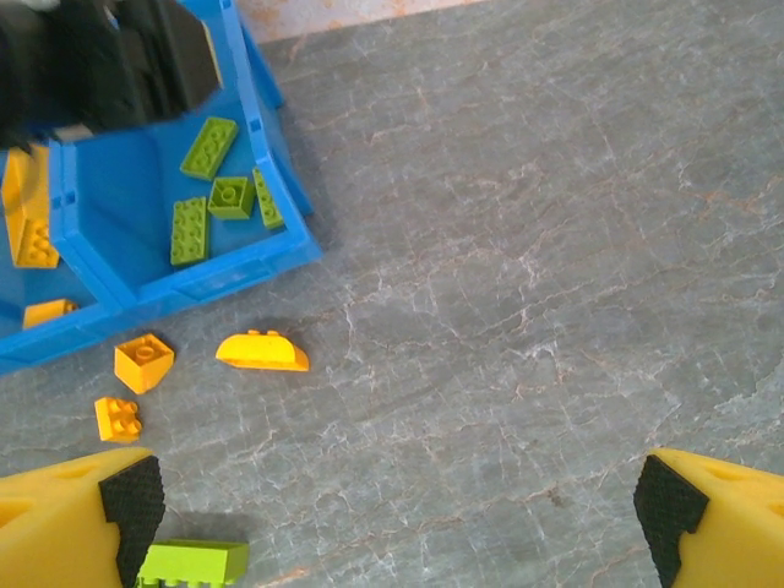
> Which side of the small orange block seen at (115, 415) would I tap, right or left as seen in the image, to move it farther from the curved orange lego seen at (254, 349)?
right
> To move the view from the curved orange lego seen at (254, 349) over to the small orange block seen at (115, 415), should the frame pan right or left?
left
